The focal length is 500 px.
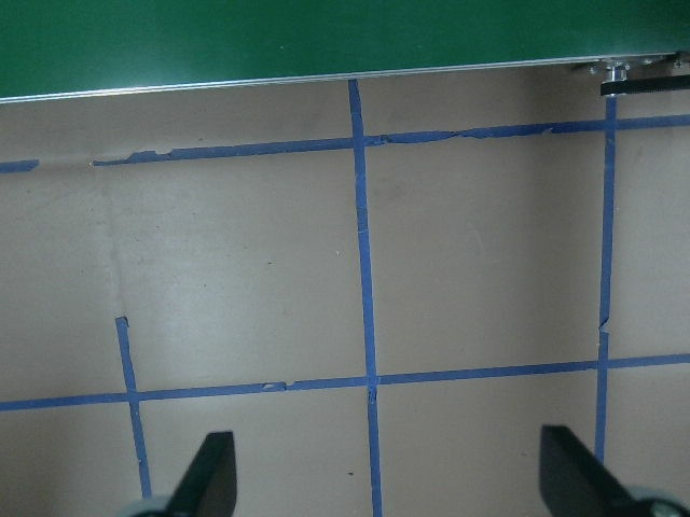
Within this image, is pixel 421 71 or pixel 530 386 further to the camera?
pixel 530 386

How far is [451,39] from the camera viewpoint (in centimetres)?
38.8

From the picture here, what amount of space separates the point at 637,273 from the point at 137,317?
0.50 meters

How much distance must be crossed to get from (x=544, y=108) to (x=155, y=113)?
363mm

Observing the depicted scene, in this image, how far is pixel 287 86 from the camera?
46.0cm

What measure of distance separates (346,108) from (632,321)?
0.36 meters

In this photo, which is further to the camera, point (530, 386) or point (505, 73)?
point (530, 386)

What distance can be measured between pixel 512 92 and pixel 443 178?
10.1 cm

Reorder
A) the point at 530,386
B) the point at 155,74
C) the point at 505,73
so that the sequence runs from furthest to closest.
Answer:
the point at 530,386
the point at 505,73
the point at 155,74

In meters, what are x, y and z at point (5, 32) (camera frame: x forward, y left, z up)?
(0.381, 0.265, 0.174)

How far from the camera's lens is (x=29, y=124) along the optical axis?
0.46 meters

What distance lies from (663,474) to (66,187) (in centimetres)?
68.8

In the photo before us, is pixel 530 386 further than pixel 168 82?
Yes

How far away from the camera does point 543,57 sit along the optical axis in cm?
38.9

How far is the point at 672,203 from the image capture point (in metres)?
0.49

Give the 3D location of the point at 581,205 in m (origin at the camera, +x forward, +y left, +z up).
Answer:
(0.485, -0.226, 0.051)

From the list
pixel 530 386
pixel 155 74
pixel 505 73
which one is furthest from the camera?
pixel 530 386

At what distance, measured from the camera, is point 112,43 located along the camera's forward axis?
38.4 centimetres

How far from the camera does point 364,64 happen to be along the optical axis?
1.275ft

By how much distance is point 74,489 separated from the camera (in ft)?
1.76

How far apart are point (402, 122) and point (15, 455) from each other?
0.53 metres

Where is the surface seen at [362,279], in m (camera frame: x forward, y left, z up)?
(0.495, -0.013, -0.022)

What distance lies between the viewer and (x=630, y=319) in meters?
0.51
